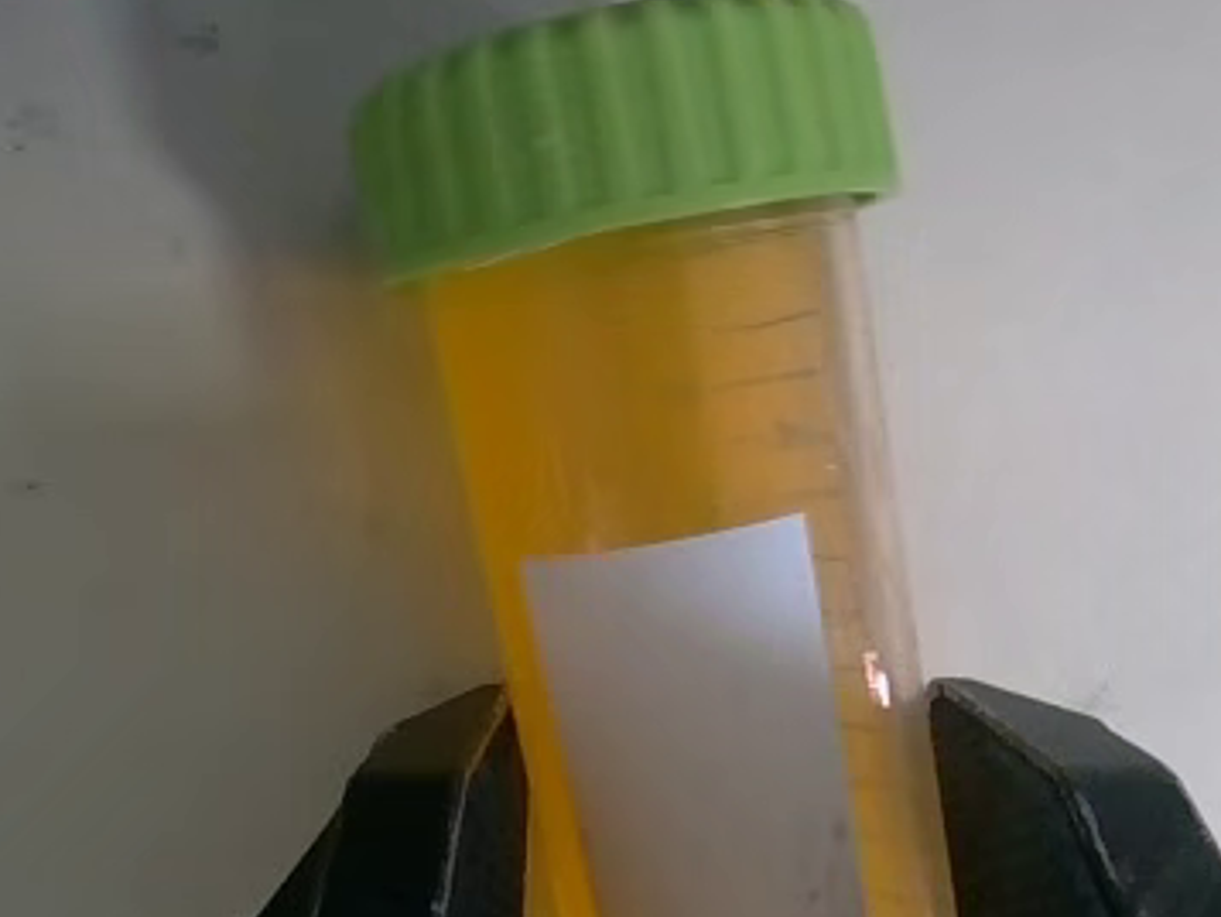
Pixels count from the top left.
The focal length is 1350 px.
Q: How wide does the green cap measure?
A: Around 1.3 cm.
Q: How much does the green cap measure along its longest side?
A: Around 3.6 cm.
